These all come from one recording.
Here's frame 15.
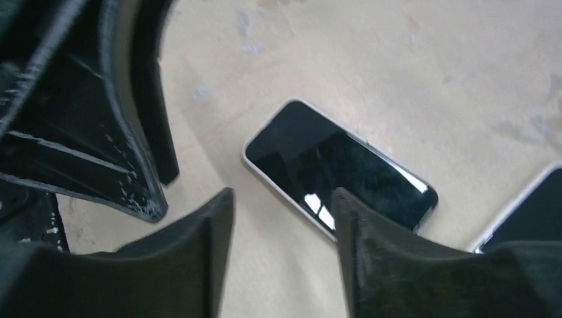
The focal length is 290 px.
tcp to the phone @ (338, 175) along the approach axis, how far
5.1 cm
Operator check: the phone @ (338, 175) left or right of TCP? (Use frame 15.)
right
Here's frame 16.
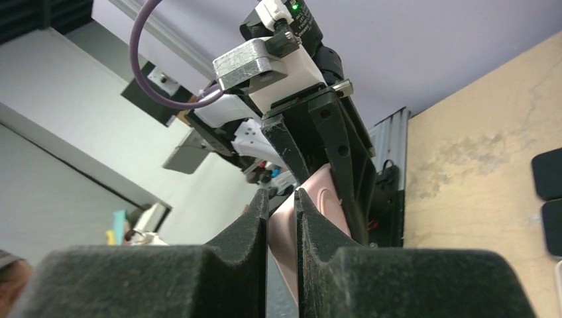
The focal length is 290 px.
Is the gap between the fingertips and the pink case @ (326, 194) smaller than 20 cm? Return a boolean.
true
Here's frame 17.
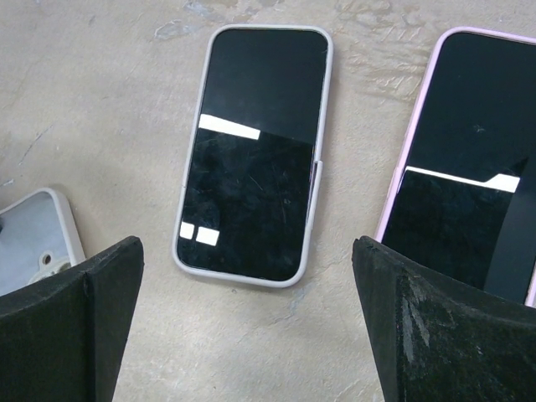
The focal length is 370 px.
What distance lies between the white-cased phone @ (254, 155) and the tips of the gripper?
7.0 cm
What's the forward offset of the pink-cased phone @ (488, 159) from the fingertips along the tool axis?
4.9 cm
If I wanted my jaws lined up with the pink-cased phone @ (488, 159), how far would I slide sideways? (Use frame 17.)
right: 12.0 cm
